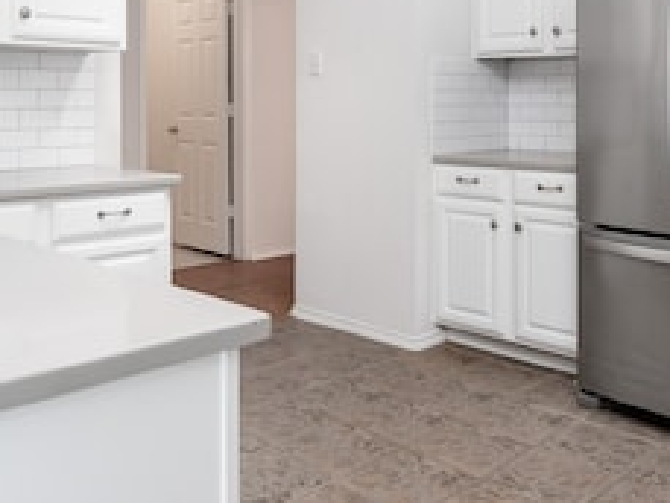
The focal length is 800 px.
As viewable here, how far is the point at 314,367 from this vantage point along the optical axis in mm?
3518

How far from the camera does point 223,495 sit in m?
0.96

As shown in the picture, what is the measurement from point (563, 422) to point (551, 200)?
2.82 ft

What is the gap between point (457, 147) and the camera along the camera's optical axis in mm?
3781

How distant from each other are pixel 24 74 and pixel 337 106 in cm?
152

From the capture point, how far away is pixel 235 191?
223 inches

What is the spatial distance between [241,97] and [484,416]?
126 inches

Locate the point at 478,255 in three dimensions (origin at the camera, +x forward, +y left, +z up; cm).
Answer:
(355, -63, 1)

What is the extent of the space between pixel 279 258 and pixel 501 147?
7.37 ft

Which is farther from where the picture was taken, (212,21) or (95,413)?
(212,21)

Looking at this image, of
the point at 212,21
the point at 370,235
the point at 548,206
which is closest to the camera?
the point at 548,206

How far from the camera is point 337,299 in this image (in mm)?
4075

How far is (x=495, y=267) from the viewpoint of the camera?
11.5 ft

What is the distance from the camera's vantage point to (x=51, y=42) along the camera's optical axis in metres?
2.71

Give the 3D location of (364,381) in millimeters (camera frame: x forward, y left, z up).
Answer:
(3351, -123, -490)

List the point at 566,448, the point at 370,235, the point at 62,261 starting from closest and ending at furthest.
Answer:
the point at 62,261
the point at 566,448
the point at 370,235

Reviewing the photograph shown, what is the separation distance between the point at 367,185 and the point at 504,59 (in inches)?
36.6

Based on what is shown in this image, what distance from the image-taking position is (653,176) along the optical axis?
2692 mm

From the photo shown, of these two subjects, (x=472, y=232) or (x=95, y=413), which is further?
(x=472, y=232)

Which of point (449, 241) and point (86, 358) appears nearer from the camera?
point (86, 358)

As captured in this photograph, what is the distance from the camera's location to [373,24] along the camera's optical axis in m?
3.69

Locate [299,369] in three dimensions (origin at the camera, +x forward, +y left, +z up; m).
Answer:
(3.48, 0.14, -0.46)

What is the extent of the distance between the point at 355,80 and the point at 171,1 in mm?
2706
